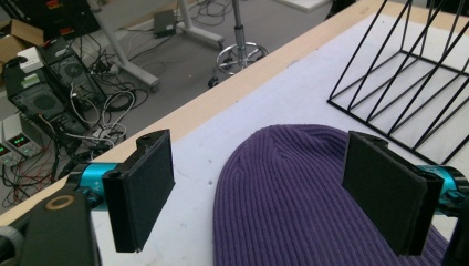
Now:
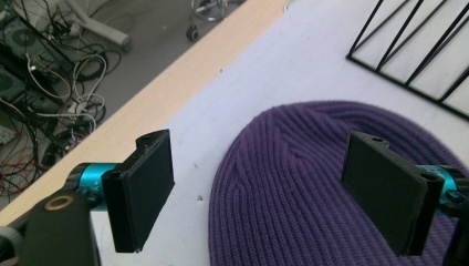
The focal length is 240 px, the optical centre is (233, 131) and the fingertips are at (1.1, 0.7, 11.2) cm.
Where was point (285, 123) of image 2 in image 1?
[277, 136]
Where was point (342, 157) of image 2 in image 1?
[314, 161]
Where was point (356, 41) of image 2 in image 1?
[334, 91]
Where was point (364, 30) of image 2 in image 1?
[338, 85]
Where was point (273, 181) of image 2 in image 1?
[264, 171]
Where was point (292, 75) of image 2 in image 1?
[287, 109]
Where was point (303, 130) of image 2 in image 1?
[289, 141]
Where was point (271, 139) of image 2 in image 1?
[266, 144]
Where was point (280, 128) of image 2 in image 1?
[273, 138]
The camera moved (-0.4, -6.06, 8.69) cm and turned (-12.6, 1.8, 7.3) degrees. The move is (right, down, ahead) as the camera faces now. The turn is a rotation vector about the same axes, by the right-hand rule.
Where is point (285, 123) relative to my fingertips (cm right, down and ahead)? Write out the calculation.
In image 1: (277, 136)
Lens distortion: small
With the camera's turn undone = (277, 136) rotated by (12.6, -1.8, -7.3) degrees = (267, 78)
Shift in y = 78 - 123 = -45 px
Pixels from centre = 78 - 131 = -53 px
Depth = (focal length · move down - pixels from centre · move ahead) / shift = (240 · (-6.06) - (-53) · 8.69) / (-45) = (-1454.4 - (-460.57)) / (-45) = -993.83 / (-45) = 22.1 cm
Right of the camera = (x - centre x) · depth / focal length = (285 - 233) · 22.1 / 240 = 4.8 cm
Down from the camera = (y - centre y) · depth / focal length = (123 - 131) · 22.1 / 240 = -0.7 cm
From the fingertips = (right, down, depth) - fingertips = (4.8, -0.7, 22.1) - (1.1, 0.7, 11.2) = (3.7, -1.4, 10.9) cm
Between the fingers? no
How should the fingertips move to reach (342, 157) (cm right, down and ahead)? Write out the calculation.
In image 1: (314, 161)
Lens distortion: small
With the camera's turn undone = (314, 161) rotated by (12.6, -1.8, -7.3) degrees = (306, 98)
Shift in y = 98 - 157 = -59 px
Pixels from centre = 98 - 131 = -33 px
Depth = (focal length · move down - pixels from centre · move ahead) / shift = (240 · (-6.06) - (-33) · 8.69) / (-59) = (-1454.4 - (-286.77)) / (-59) = -1167.63 / (-59) = 19.8 cm
Right of the camera = (x - centre x) · depth / focal length = (342 - 233) · 19.8 / 240 = 9.0 cm
Down from the camera = (y - centre y) · depth / focal length = (157 - 131) · 19.8 / 240 = 2.1 cm
From the fingertips = (right, down, depth) - fingertips = (9.0, 2.1, 19.8) - (1.1, 0.7, 11.2) = (7.9, 1.4, 8.6) cm
Between the fingers? no
